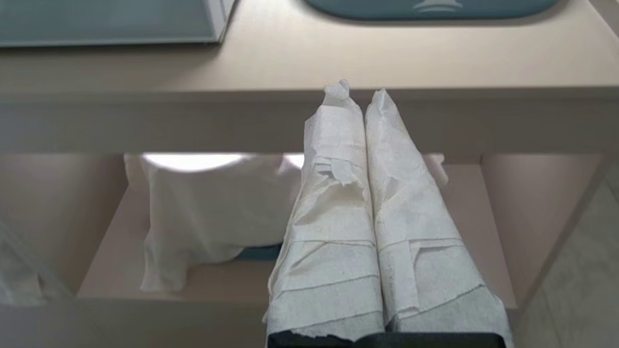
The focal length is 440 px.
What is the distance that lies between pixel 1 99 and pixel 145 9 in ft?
0.605

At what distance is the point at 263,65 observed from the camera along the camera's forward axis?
18.79 inches

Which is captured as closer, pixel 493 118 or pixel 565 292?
pixel 493 118

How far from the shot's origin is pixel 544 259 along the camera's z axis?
0.686 meters

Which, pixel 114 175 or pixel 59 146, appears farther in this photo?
pixel 114 175

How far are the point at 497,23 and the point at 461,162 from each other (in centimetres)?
56.7

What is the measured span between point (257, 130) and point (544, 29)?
346 mm

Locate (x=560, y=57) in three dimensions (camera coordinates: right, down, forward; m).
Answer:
(0.266, -0.124, 0.453)

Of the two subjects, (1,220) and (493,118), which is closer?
(493,118)

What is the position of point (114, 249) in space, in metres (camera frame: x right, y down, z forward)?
(-0.402, 0.153, 0.940)

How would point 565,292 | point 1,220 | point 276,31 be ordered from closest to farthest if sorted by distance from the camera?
point 276,31 → point 1,220 → point 565,292

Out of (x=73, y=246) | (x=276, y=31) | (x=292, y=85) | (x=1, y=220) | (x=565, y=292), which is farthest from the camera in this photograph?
(x=565, y=292)

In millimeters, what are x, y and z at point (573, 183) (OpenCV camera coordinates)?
(356, 13, 586)

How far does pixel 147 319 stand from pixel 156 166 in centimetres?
36.6

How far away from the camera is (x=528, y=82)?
1.406 ft

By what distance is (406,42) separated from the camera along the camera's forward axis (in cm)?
49.1

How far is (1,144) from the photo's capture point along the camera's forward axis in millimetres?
551

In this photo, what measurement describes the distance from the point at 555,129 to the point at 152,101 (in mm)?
435

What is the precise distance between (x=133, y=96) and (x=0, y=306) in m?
0.712

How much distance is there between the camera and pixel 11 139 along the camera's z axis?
21.22 inches

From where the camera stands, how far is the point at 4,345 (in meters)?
1.096

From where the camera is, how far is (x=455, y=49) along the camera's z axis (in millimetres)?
475

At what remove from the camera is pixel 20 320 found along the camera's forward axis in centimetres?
97.7
